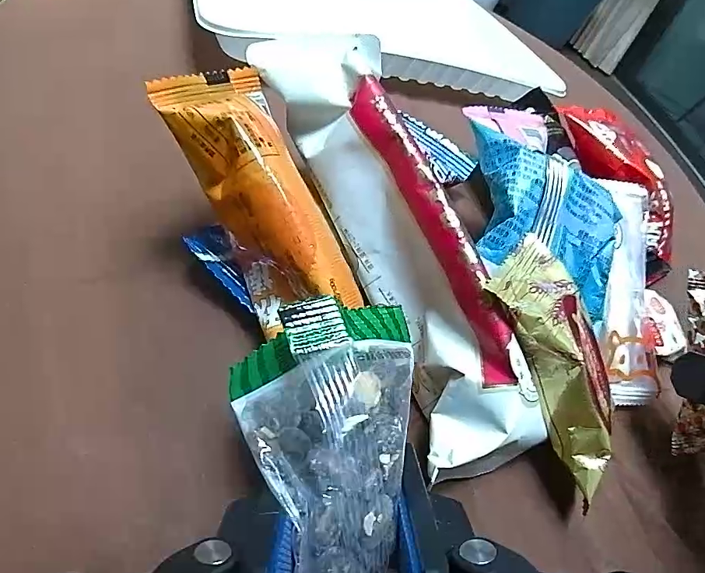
Operator: Distance between the spot at pixel [96, 345] and the spot at pixel [685, 302] please
(in inches)
Robot: I'd say 11.7 in.
Operator: Can you tell how much farther the camera is from the spot at pixel [685, 302] than from the spot at pixel [96, 345], in inches?
Robot: Something like 4.6 in.
Operator: Work out how far the spot at pixel [688, 82] is from the spot at pixel [629, 478]. (in inches)
Robot: approx 102.0 in
Operator: distance from camera to the spot at pixel [498, 124], in inches?
Robot: The spot at pixel [498, 124] sits about 8.5 in away.
Operator: Say the depth of the spot at pixel [677, 65]. (in inches)
Robot: Looks like 72.9 in.
Operator: Which has more distance from the camera: the spot at pixel [688, 82] or the spot at pixel [629, 478]?
Robot: My answer is the spot at pixel [688, 82].
Operator: How far away does the spot at pixel [73, 266] sit from the point where this was shot, in inches?
Robot: It's roughly 5.3 in from the lens.
